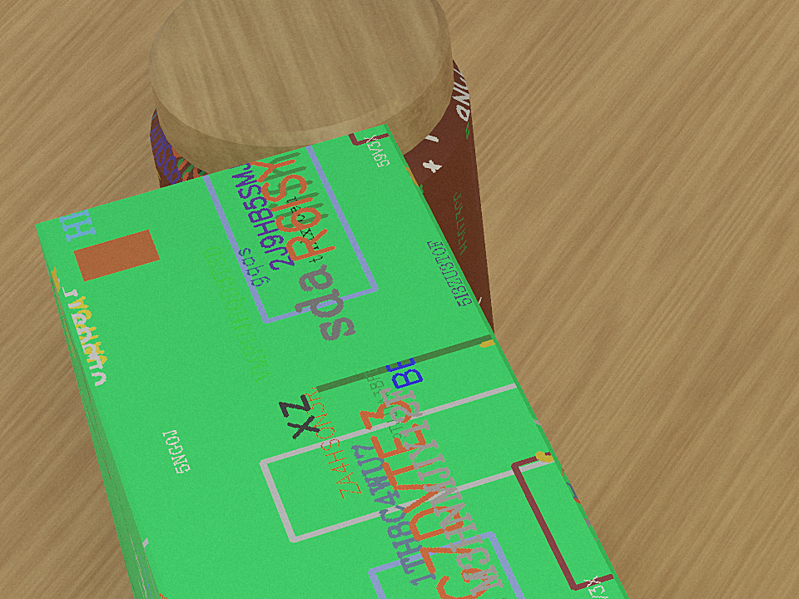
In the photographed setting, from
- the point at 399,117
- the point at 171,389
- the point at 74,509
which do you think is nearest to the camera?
the point at 171,389

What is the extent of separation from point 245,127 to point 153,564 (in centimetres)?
16.8

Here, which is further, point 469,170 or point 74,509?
point 74,509

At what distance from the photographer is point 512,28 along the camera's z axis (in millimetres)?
772

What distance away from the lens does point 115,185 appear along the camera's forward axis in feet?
2.424

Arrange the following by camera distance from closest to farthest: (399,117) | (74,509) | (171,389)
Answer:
(171,389) → (399,117) → (74,509)

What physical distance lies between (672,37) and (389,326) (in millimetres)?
388

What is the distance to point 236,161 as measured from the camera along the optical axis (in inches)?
20.42

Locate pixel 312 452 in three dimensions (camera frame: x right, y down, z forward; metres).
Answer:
(-0.012, 0.022, 0.374)

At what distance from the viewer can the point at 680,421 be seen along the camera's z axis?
2.144ft

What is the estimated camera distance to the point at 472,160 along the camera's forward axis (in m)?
0.549

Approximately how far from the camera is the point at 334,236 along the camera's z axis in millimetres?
405

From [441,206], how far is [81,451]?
0.548ft

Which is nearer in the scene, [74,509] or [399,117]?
[399,117]

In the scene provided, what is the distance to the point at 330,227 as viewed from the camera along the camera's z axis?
407mm

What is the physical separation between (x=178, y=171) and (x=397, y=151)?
12.5 centimetres

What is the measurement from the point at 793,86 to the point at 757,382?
0.115 meters

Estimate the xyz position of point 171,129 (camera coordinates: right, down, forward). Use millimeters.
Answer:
(-46, -34, 528)

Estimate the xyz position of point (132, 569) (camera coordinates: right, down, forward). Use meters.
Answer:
(-0.044, 0.045, 0.440)

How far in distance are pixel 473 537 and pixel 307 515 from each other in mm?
24

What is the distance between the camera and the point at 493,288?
2.278ft

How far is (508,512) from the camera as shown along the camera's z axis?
36.2 centimetres
